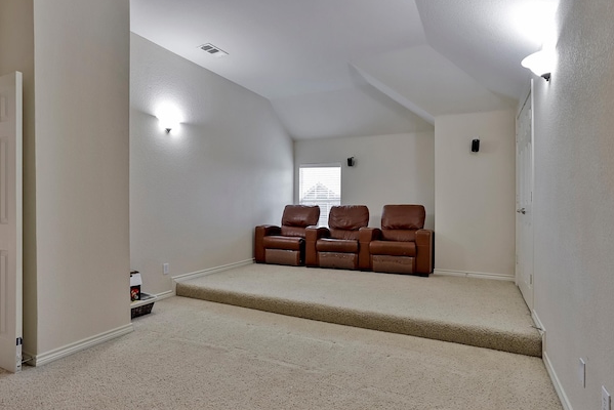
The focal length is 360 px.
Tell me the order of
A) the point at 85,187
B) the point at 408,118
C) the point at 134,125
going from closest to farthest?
the point at 85,187 → the point at 134,125 → the point at 408,118

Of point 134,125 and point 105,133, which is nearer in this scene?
point 105,133

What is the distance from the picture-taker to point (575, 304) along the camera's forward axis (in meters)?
1.70

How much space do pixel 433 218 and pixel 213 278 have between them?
3.42 meters

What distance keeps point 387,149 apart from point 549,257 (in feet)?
12.9

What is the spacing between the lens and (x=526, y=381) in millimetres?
2132

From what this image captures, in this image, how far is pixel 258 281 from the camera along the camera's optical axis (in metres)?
4.22

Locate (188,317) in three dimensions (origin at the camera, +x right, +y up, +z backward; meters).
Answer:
(-1.10, -1.04, -3.36)

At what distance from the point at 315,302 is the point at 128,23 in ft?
9.50

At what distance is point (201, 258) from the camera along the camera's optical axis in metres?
4.52

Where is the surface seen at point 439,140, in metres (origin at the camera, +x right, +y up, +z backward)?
(1.78, 0.86, -4.81)

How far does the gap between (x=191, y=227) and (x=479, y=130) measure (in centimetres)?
378

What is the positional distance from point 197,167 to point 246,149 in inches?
43.2

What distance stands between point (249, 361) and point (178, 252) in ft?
6.98

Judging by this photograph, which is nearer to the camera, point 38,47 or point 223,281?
point 38,47

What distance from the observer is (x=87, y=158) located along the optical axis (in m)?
2.68

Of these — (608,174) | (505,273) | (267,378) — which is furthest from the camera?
(505,273)

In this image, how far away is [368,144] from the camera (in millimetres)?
6144

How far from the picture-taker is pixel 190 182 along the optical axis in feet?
14.3

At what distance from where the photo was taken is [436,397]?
1967 millimetres

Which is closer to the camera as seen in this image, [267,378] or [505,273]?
[267,378]

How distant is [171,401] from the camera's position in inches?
76.6

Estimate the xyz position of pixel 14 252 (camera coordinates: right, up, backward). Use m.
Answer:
(-1.86, -0.30, -2.33)
